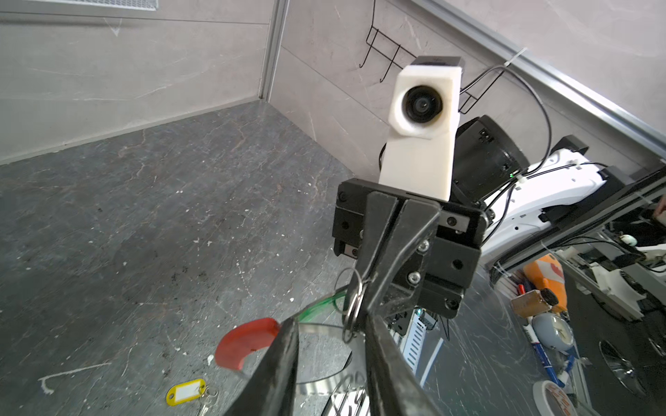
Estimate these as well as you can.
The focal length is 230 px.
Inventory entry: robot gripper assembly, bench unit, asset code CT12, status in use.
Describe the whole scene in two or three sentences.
A wrist camera looks out over a dark grey, marbled surface with pale panelled walls behind it. Another robot arm, carrying a white camera and dark gripper fingers, reaches in from the right. Various tools and containers are cluttered along the right-hand side.
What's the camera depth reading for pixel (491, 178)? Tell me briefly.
Roughly 19.7 centimeters.
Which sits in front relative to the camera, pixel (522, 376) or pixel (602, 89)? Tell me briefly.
Pixel (602, 89) sits closer.
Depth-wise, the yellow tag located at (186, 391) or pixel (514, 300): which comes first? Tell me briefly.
The yellow tag located at (186, 391) is nearer the lens.
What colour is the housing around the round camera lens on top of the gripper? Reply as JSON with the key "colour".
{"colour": "white"}
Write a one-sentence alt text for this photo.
A robot arm with a camera and a dark gripper reaches over a grey, marbled work surface scattered with small items.
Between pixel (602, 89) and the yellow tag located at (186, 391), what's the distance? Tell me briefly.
Somewhere around 91.9 centimeters.
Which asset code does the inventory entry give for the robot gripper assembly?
The entry gives the asset code CT12.
